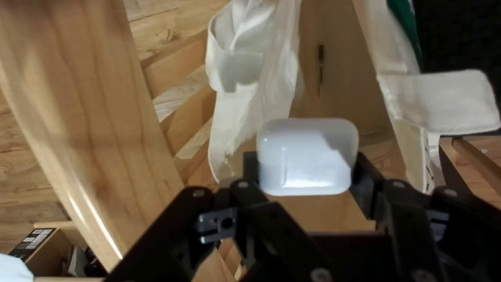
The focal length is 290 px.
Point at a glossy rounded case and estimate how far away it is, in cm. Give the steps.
Location: (307, 152)
Opposite edges: (257, 157), (357, 156)
Span in the image = √((357 − 257)² + (157 − 156)²) = 100 px
Actual span ≈ 5.4 cm
Distance = focal length × actual span / span in the image = 290 × 5.4 / 100 = 15.7 cm
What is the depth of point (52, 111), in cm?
12.5
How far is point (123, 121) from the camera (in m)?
0.157
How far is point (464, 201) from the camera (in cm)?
11.3
